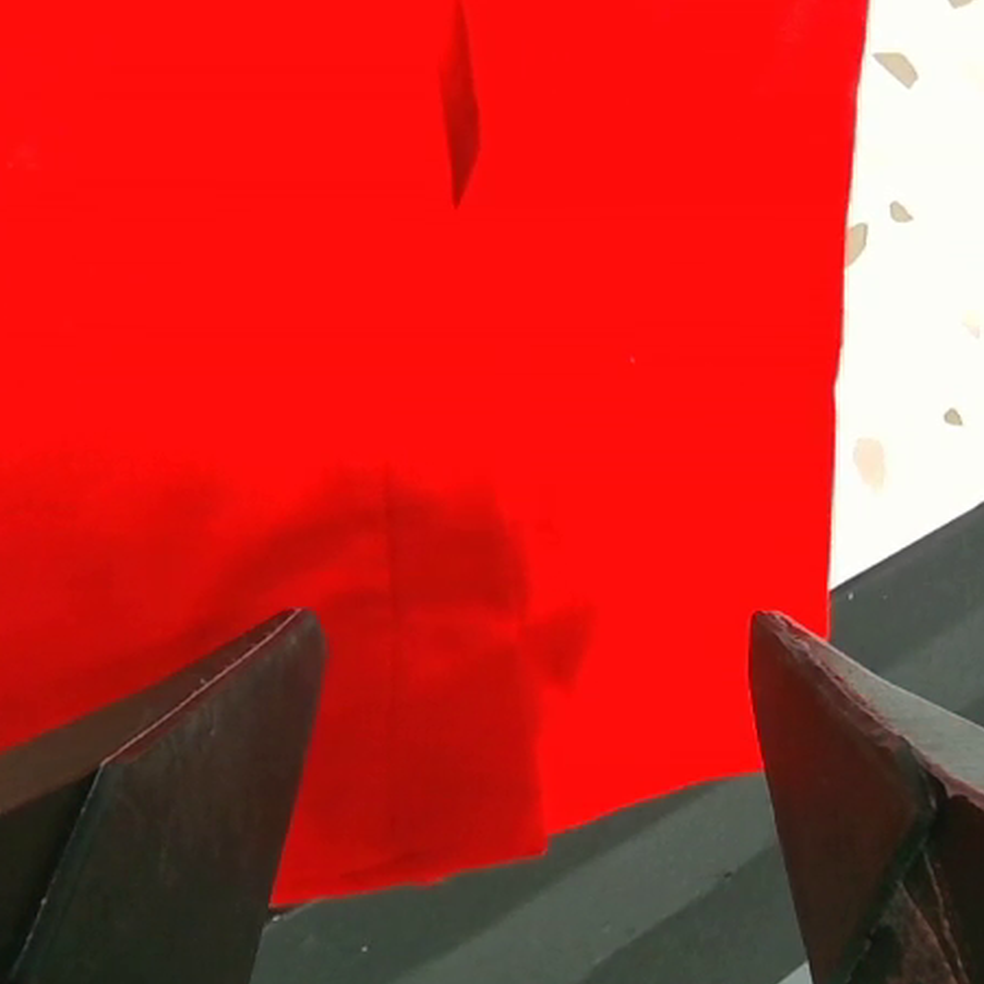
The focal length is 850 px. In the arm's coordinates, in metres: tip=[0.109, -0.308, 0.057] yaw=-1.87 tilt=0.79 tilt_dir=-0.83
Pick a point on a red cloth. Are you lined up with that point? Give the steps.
Red cloth: at (208, 374)
Going straight down, the gripper lands at: (449, 571)
Error right in the picture ≈ -0.046 m
Error up in the picture ≈ 0.043 m
Picture right, in the arm's axes = (cos(yaw), sin(yaw)) = (cos(-1.87), sin(-1.87)) = (-0.295, -0.956)
Picture up, in the arm's axes = (-sin(yaw), cos(yaw)) = (0.956, -0.295)
Move = error right × picture right + error up × picture up = -0.046 × (-0.295, -0.956) + 0.043 × (0.956, -0.295) = (0.055, 0.031) m
Goal = tip + move = (0.109, -0.308) + (0.055, 0.031) = (0.164, -0.277) m
Distance to move = √(0.055² + 0.031²) = 0.063 m
Lined up (within 0.02 m)? 0.063 ≥ 0.02, so no
